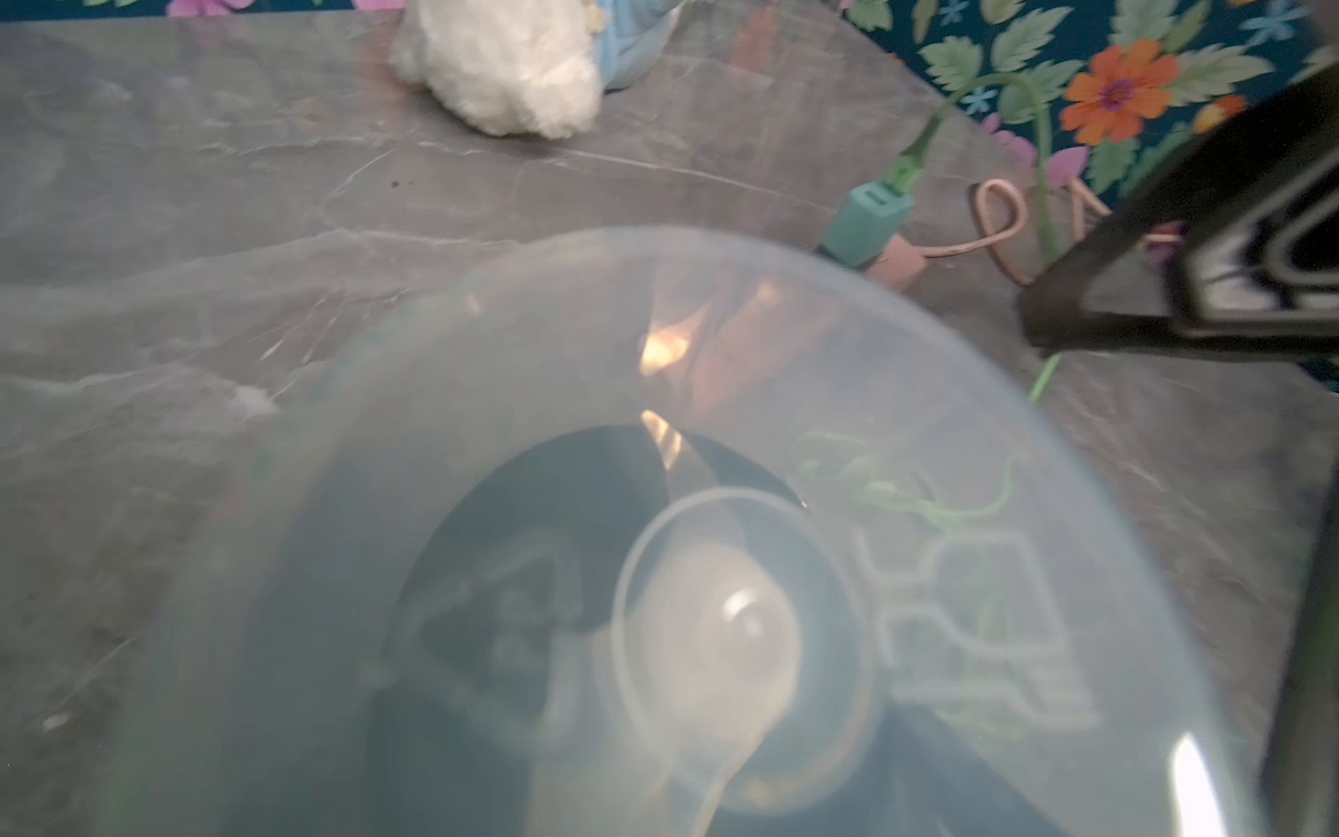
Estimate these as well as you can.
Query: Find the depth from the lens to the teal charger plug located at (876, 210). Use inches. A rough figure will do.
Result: 10 in
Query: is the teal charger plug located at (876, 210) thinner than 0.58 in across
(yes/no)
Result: no
